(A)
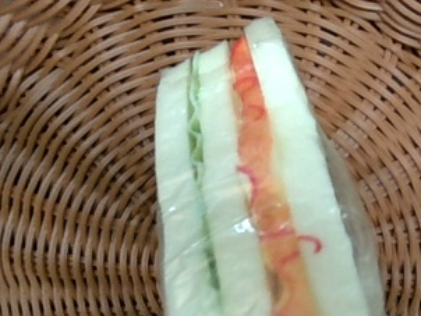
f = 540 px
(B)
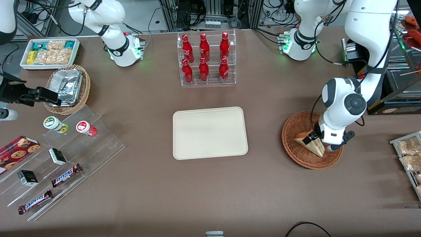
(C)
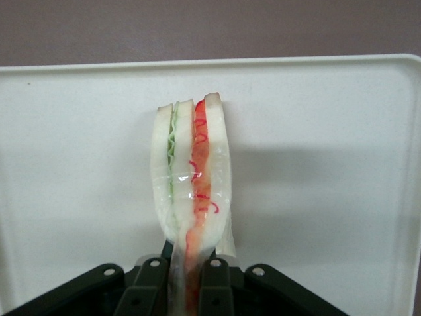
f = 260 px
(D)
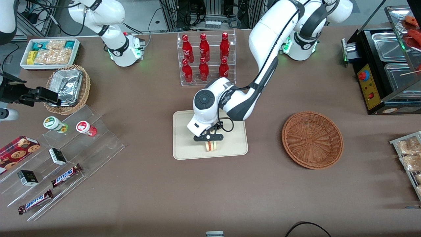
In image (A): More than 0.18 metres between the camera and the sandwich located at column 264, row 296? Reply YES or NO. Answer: NO
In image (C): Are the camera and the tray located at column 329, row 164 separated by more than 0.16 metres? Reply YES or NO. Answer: YES
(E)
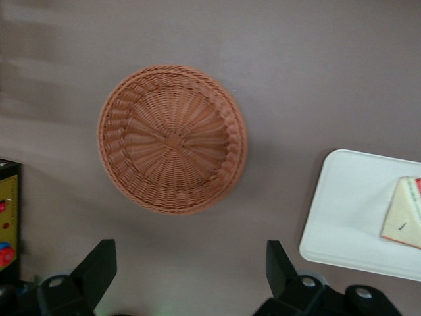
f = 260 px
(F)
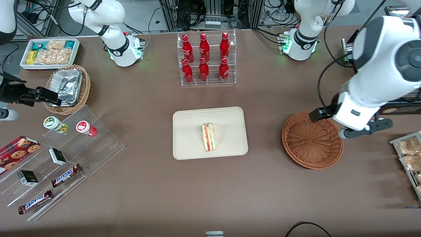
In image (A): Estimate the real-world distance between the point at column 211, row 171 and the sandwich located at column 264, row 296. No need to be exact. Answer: 0.04 metres
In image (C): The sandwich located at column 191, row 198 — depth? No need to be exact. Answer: 0.14 metres
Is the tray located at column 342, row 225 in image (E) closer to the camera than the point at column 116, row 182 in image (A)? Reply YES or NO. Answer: NO
